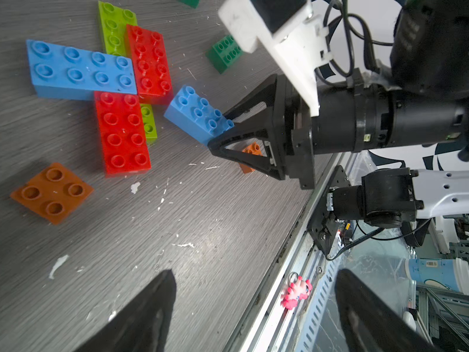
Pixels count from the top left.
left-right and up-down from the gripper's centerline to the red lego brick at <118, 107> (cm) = 11.3 to the left, then 5.7 up
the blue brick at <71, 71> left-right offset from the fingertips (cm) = 13.6 to the left
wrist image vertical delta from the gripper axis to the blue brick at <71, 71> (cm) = 8.3 up
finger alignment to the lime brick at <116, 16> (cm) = 13.5 to the left, then 12.7 up
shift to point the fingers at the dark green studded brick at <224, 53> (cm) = 4.0 to the left, then 9.9 up
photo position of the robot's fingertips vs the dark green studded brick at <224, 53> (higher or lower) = lower
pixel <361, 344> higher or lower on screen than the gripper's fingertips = lower
